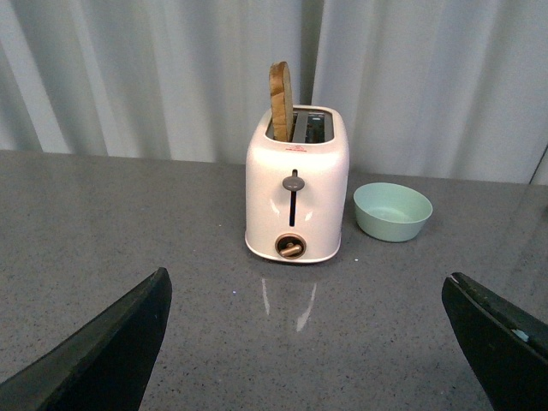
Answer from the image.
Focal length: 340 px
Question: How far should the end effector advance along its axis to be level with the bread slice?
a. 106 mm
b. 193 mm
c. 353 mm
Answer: c. 353 mm

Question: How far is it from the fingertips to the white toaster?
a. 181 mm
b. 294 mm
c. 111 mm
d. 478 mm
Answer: b. 294 mm

